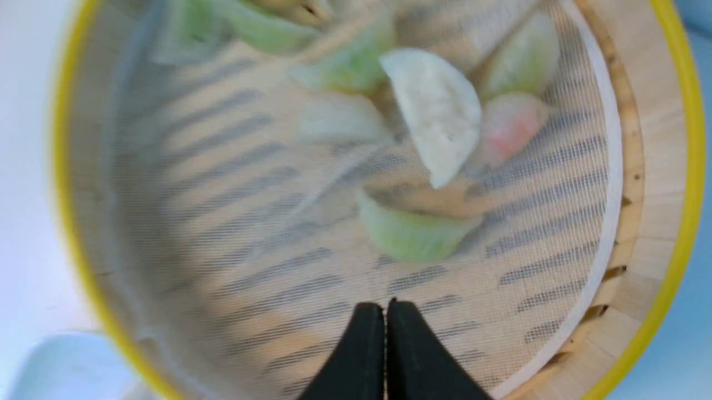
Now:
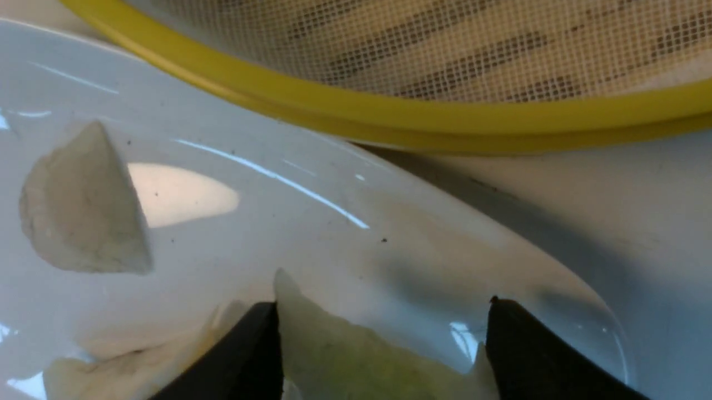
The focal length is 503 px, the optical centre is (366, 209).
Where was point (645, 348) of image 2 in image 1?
out of view
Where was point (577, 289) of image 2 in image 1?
out of view
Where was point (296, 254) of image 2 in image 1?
out of view
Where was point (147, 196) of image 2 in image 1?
out of view
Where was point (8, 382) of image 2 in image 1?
out of view
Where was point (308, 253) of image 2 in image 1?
out of view
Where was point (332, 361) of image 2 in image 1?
out of view
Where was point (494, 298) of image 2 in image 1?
on the gripper
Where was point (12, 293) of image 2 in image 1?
out of view
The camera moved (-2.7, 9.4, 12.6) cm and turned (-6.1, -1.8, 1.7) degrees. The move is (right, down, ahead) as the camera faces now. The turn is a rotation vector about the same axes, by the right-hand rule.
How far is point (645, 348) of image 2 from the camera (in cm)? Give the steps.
Match in image 1: out of view, so can't triangulate
Estimated depth ≈ 15.6 cm
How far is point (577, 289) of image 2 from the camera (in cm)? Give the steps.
Match in image 1: out of view, so can't triangulate
Estimated depth ≈ 13.5 cm
